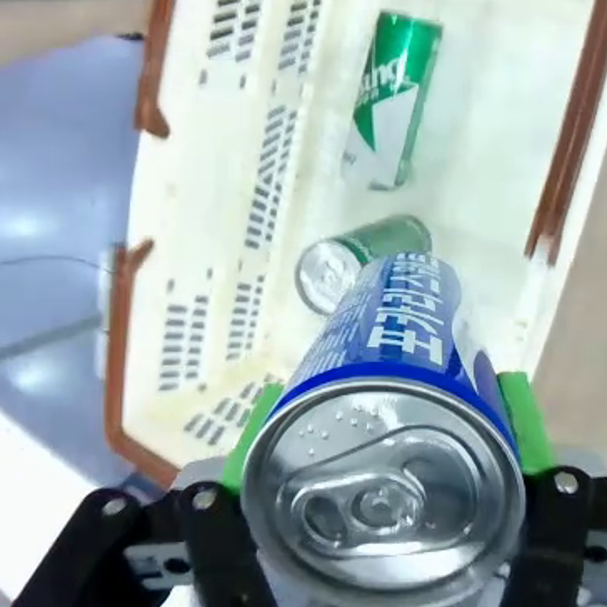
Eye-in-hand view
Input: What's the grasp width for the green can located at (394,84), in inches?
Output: 1.9
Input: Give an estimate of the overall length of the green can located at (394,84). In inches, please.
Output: 5.0
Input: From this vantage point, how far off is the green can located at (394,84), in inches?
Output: 16.9
